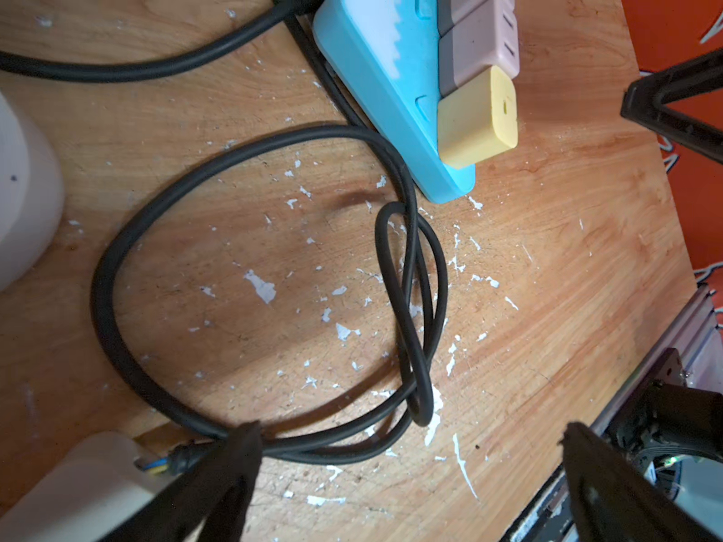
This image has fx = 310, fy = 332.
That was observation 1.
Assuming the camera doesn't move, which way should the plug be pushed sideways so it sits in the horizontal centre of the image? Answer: left
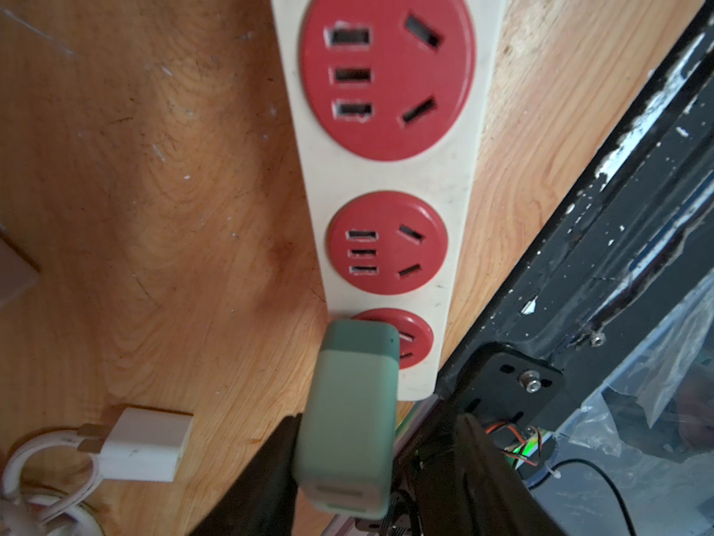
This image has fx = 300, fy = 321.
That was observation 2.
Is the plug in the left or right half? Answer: left
